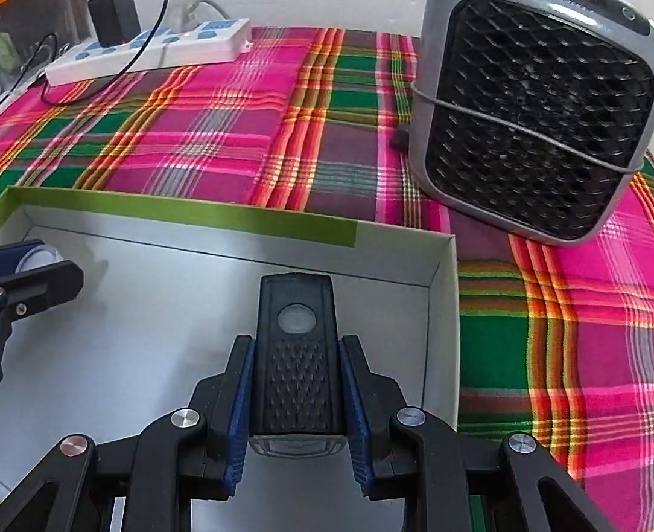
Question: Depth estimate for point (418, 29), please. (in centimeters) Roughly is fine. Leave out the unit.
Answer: 38

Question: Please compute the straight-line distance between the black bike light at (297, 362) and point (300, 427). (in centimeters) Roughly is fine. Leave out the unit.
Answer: 2

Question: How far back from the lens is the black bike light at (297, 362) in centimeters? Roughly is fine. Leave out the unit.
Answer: 11

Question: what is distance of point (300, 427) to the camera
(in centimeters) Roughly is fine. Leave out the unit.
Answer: 9

